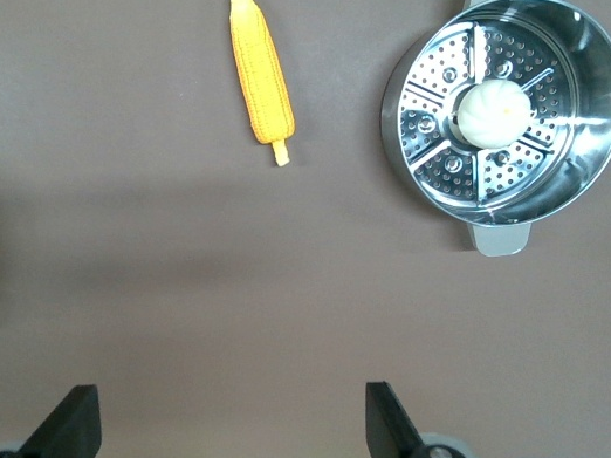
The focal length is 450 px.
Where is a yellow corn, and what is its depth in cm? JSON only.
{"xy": [259, 70], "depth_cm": 49.9}
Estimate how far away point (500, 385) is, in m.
0.63
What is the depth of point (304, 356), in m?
0.62
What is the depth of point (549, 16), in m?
0.48
